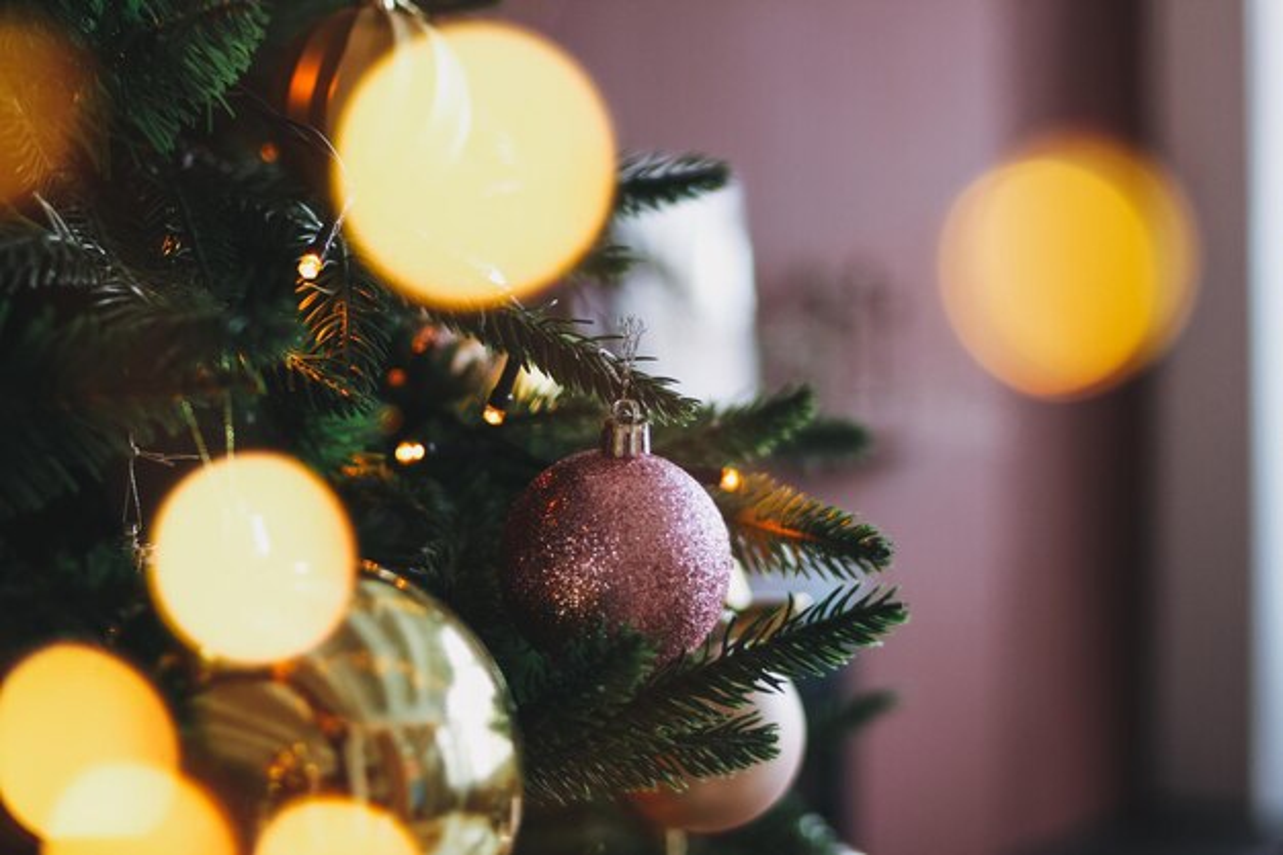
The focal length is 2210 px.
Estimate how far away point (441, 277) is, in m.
0.59
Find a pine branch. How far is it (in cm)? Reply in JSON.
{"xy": [695, 704], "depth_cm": 58.0}
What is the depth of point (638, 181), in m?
0.74
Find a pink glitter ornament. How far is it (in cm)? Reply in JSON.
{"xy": [617, 546], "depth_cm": 57.8}
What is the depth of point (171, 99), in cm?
57.2
